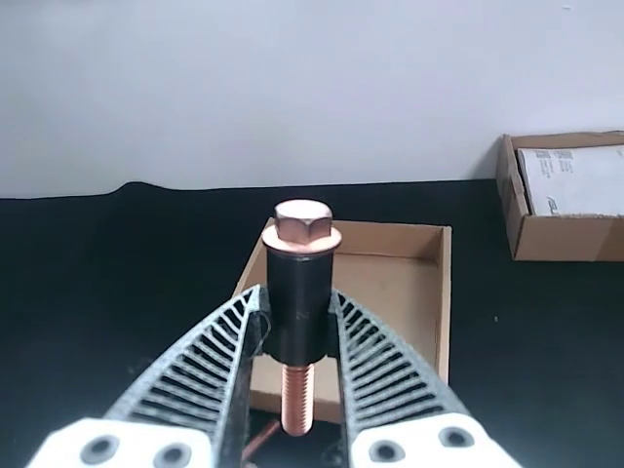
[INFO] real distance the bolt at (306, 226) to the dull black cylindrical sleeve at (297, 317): 1.1 inches.
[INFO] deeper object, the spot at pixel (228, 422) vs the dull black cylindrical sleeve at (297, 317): The dull black cylindrical sleeve at (297, 317).
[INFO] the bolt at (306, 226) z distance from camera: 4.7 inches.
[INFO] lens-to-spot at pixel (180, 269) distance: 17.2 inches.
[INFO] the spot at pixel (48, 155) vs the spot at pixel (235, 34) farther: The spot at pixel (48, 155).
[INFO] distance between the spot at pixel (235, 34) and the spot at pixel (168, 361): 13.9 inches.
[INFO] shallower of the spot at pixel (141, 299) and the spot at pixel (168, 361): The spot at pixel (168, 361).
